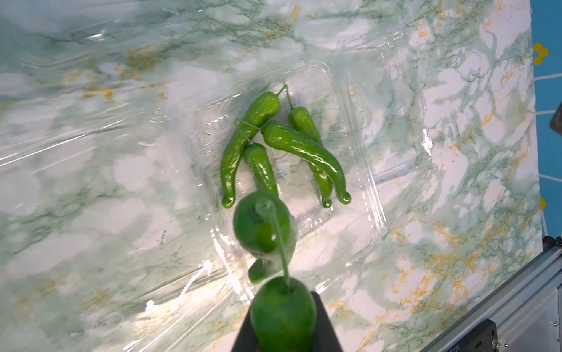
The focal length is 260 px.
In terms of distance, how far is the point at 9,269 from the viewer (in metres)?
0.180

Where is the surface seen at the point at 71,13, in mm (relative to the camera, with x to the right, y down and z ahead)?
(-145, -105, 170)

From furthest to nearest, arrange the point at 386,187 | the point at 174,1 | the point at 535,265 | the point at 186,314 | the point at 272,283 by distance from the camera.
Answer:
the point at 535,265 > the point at 386,187 > the point at 186,314 > the point at 174,1 > the point at 272,283

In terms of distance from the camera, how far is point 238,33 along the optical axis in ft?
0.703

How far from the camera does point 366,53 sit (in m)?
0.266

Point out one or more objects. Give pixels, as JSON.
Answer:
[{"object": "open clear container", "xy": [350, 240]}]

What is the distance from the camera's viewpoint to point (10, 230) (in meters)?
0.177

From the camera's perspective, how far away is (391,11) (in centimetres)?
27.1

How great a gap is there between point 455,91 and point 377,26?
14.3 cm

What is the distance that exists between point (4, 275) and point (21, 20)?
16.2cm

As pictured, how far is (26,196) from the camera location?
177 millimetres

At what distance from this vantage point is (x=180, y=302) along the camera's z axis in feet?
0.752

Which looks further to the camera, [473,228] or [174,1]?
[473,228]

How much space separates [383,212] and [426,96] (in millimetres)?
141

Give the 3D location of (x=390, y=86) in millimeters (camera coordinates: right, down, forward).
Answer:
(124, -95, 285)

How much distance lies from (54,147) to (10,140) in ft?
0.078

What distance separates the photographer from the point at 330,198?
274 millimetres

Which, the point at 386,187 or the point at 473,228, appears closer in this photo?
the point at 386,187
